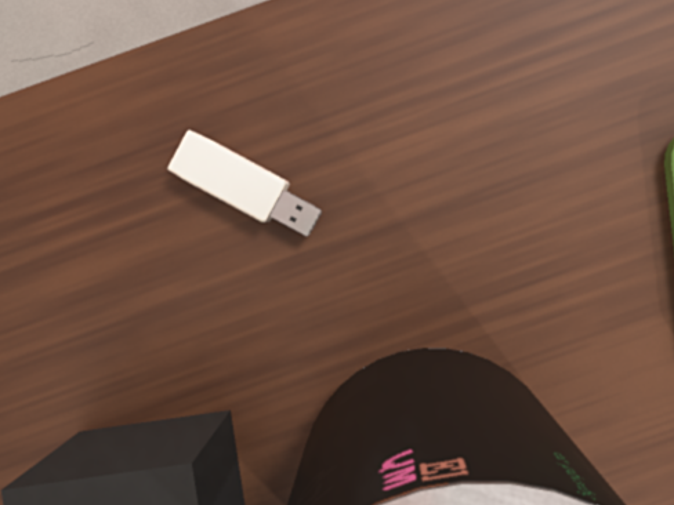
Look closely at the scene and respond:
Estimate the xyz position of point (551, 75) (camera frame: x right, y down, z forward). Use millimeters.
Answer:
(61, -50, 204)

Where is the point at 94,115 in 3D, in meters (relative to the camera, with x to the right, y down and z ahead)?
(-0.069, -0.039, 0.212)

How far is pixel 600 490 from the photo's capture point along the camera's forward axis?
0.381ft

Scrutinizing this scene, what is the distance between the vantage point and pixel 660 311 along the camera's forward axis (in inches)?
8.11

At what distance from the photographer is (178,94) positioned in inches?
8.26

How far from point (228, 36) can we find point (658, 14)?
0.398 feet

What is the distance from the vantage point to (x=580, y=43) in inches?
7.98

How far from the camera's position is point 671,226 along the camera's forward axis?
202 mm

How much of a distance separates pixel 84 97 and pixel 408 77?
0.092 metres

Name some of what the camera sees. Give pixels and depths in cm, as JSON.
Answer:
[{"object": "plug", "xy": [241, 184], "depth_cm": 20.0}, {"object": "cube", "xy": [141, 491], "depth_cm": 17.1}]

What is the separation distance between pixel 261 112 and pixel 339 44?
0.029 metres

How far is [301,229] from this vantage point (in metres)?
0.201

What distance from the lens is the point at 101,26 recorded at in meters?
0.210

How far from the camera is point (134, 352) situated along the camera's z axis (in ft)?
0.706

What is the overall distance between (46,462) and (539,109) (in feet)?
0.528
